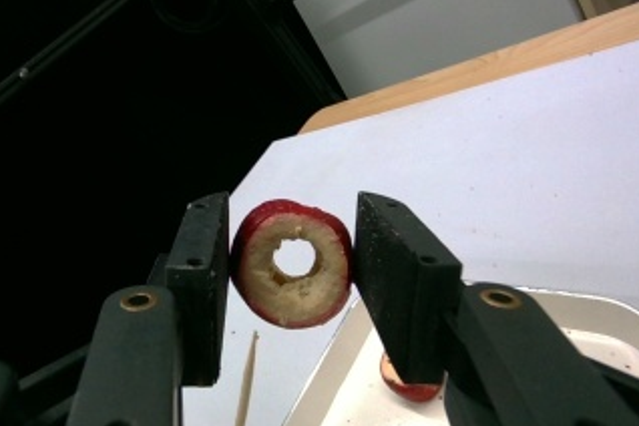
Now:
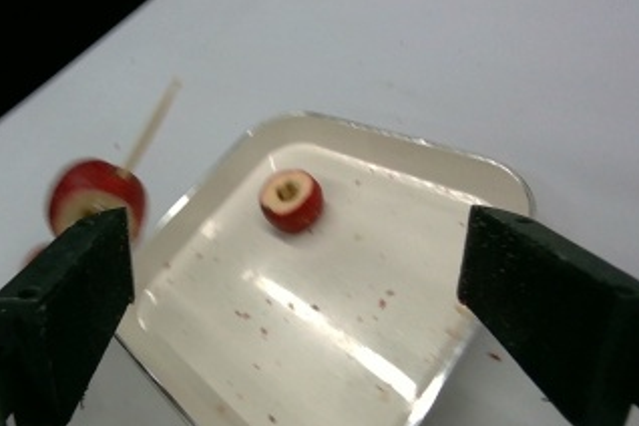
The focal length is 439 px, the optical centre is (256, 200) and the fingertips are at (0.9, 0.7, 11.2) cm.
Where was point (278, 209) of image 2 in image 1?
[399, 383]
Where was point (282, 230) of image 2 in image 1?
[409, 399]
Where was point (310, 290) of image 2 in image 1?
out of view
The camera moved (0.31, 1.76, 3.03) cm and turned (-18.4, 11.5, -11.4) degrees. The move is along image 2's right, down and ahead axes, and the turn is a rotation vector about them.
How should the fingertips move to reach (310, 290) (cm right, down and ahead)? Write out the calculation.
Same point in image 1: out of view, so can't triangulate
Estimated depth: about 18.7 cm
Right of the camera = (x - centre x) * depth / focal length = (310 - 256) * 18.7 / 439 = 2.3 cm
Down from the camera = (y - centre y) * depth / focal length = (290 - 200) * 18.7 / 439 = 3.8 cm
Offset = (right, down, depth) - fingertips = (2.3, 3.8, 18.7) - (0.9, 0.7, 11.2) = (1.4, 3.1, 7.5) cm
Between the fingers? no
